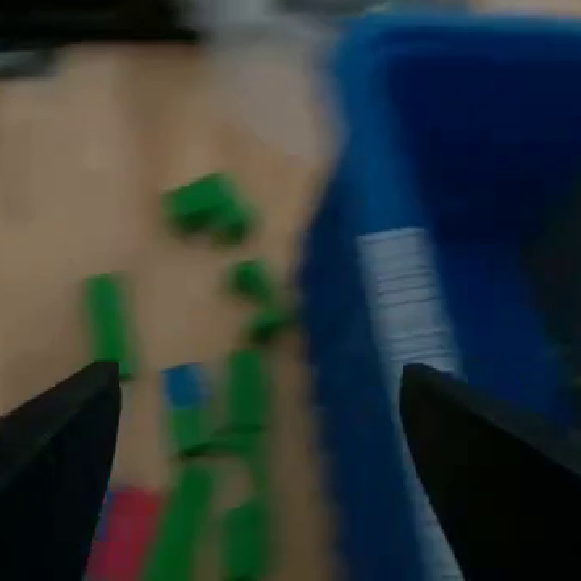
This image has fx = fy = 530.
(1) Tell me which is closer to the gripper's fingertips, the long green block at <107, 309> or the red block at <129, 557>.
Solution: The red block
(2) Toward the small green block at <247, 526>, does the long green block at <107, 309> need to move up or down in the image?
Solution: Down
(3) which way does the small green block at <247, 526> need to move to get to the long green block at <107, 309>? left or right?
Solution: Left
